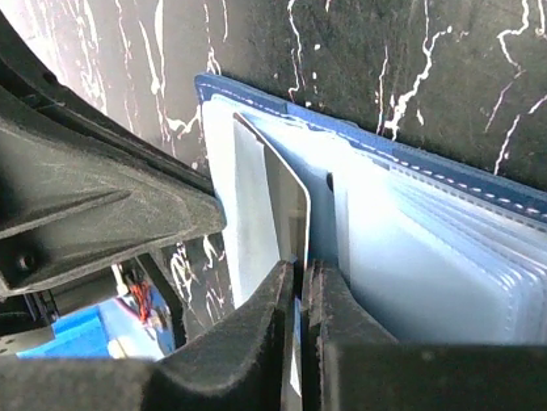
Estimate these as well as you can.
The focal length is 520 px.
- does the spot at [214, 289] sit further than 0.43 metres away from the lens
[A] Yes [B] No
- B
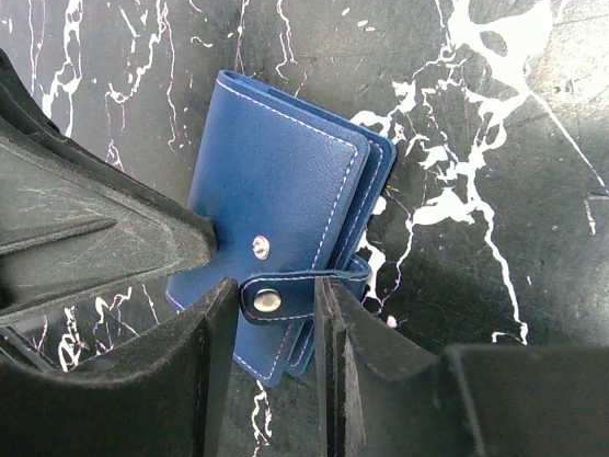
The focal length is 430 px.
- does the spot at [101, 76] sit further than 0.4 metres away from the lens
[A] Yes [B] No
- B
